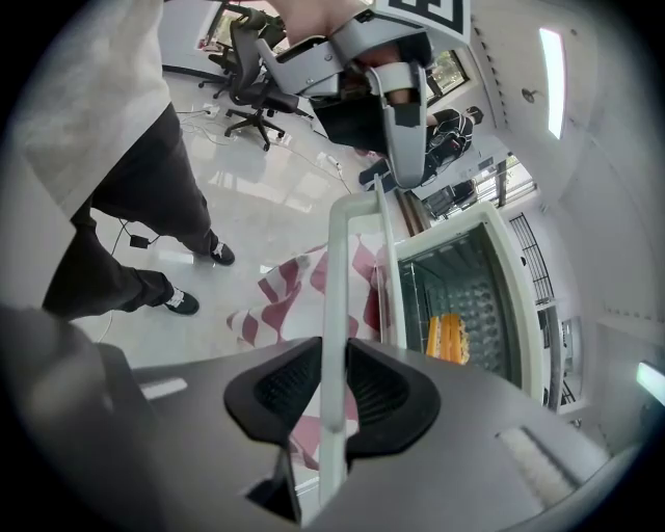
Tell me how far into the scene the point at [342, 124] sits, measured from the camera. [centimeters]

12.4

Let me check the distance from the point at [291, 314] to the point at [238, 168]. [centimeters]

129.6

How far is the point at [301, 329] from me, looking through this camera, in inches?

8.4

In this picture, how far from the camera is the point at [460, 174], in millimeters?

2713

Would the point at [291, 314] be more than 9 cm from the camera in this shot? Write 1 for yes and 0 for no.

1

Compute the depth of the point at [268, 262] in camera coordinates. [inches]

35.1

